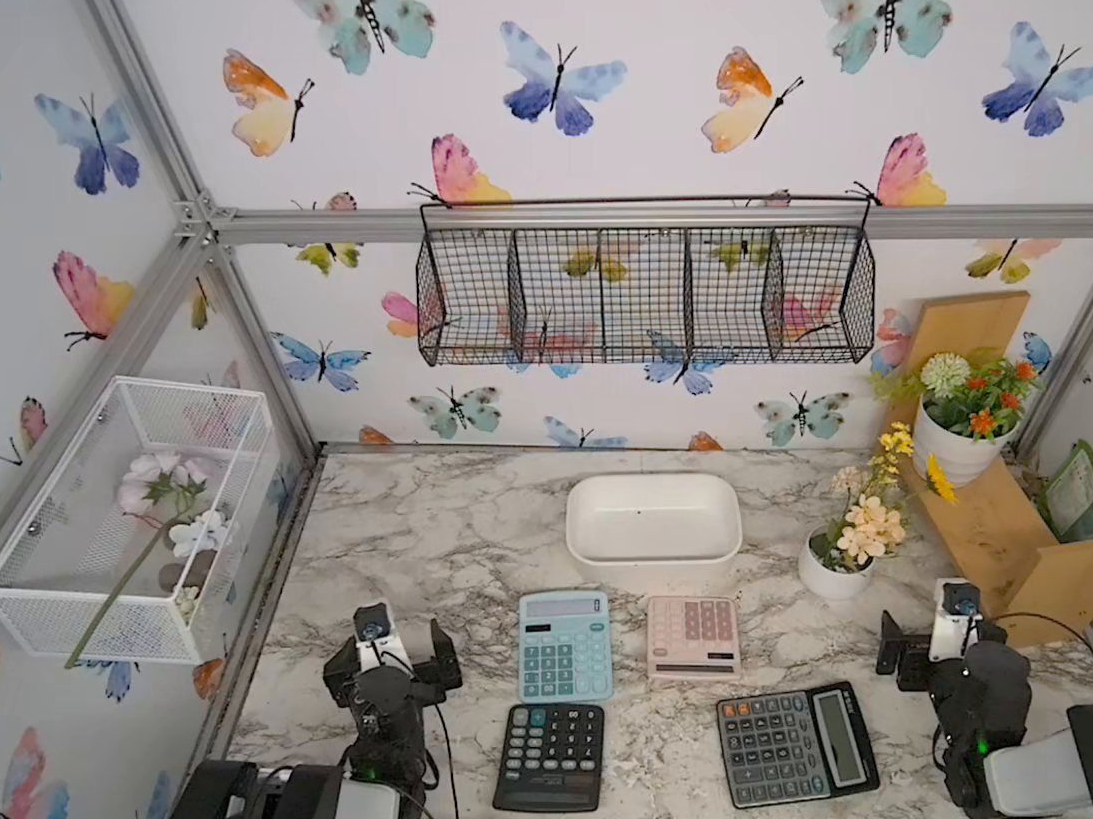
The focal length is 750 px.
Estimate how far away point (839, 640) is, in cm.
101.5
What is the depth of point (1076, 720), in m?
0.536
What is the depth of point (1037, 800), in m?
0.631
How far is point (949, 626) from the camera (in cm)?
82.0
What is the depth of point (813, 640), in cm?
101.4
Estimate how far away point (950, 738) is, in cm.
77.3
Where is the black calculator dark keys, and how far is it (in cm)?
(548, 757), 88.1 cm
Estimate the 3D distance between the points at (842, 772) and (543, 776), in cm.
34.5
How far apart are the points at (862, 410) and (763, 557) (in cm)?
29.6
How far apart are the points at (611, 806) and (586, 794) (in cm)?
4.3
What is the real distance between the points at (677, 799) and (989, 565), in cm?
51.2
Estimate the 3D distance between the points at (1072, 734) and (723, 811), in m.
0.429
